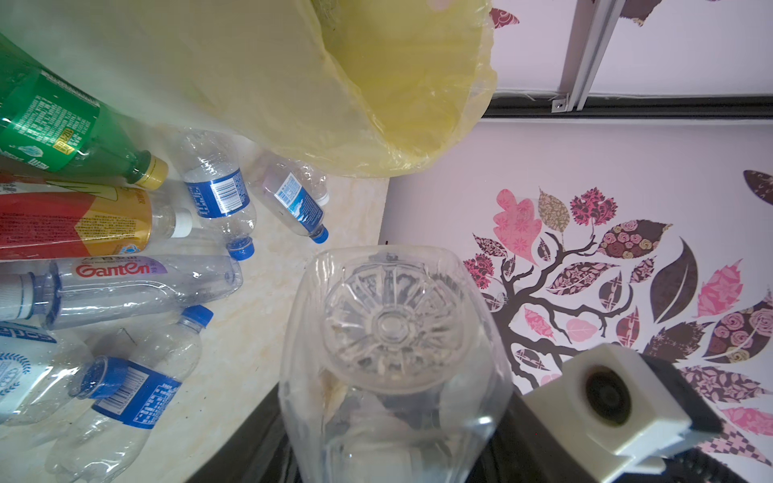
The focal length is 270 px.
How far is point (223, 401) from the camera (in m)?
0.404
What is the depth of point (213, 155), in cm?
29.0
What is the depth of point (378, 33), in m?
0.266
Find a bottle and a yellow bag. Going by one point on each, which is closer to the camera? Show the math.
Bottle: pixel (89, 225), depth: about 21.0 cm
Yellow bag: pixel (264, 73), depth: about 7.8 cm
Depths: 7.8 < 21.0
Answer: yellow bag
